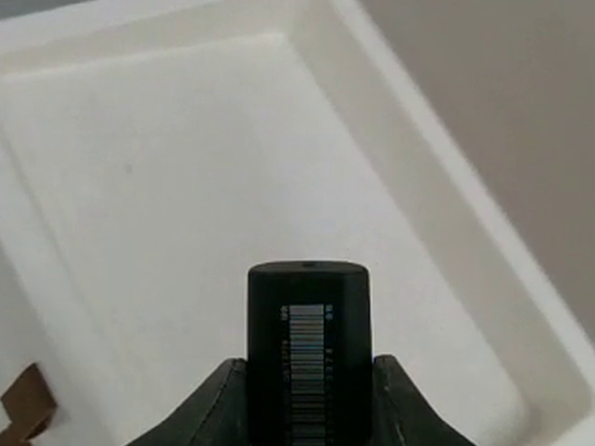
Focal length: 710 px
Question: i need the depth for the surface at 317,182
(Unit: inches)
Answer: 13.1 inches.

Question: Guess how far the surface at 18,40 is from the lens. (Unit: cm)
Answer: 29.2 centimeters.

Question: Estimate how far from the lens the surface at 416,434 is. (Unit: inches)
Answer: 3.8 inches.

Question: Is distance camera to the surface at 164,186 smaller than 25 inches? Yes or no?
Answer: Yes.

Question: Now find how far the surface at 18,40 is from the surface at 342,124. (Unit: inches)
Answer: 5.9 inches.

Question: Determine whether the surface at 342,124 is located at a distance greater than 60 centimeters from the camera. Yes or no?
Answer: No.

